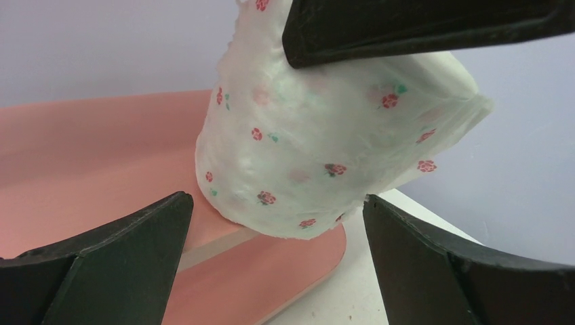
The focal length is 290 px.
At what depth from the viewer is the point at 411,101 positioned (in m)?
0.104

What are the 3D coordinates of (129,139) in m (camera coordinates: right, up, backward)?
(-0.111, 0.019, -0.207)

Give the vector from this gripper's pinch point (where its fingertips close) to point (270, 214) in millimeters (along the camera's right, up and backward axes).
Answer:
(-3, -8, -3)

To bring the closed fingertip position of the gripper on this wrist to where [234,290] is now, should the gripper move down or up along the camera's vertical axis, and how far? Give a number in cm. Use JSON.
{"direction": "down", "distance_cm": 11.6}

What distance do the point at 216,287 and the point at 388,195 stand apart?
0.389m

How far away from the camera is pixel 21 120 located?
0.196 meters

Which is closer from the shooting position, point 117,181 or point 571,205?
point 117,181

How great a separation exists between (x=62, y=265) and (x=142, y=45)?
384 mm

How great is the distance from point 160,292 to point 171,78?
385 millimetres

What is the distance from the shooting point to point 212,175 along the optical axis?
0.161 m

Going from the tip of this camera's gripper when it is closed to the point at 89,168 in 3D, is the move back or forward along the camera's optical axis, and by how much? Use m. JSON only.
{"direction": "forward", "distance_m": 0.026}

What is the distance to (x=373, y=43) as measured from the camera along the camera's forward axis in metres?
0.076

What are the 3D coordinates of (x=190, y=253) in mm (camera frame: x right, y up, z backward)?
(-49, -45, -150)

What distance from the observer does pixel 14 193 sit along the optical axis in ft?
0.491

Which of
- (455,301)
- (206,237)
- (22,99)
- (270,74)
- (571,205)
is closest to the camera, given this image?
(455,301)

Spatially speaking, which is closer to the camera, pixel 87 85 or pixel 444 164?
pixel 87 85

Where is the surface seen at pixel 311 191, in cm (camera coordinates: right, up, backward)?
(1.2, -1.2, -13.8)

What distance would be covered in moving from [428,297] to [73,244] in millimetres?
100

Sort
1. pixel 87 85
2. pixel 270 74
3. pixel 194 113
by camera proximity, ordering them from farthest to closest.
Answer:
pixel 87 85 > pixel 194 113 > pixel 270 74

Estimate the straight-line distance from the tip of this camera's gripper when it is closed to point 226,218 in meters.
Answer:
0.036

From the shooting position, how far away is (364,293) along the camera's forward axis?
0.379 meters

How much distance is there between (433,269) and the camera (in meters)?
0.078

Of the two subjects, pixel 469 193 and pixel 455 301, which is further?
pixel 469 193

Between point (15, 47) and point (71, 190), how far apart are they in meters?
0.234

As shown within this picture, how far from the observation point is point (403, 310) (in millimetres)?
98

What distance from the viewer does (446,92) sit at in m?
0.106

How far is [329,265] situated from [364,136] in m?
0.294
